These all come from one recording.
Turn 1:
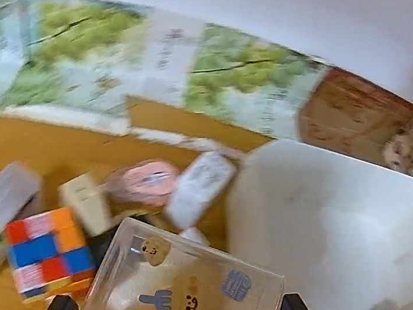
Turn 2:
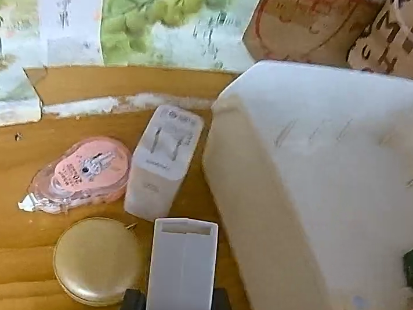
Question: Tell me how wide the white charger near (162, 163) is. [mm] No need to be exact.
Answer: Looks like 32 millimetres.

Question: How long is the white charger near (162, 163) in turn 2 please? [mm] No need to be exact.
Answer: Around 76 millimetres, longest side.

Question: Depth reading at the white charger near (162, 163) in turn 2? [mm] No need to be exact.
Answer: Close to 198 millimetres.

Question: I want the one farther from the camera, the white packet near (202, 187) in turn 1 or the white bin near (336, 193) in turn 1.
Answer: the white bin

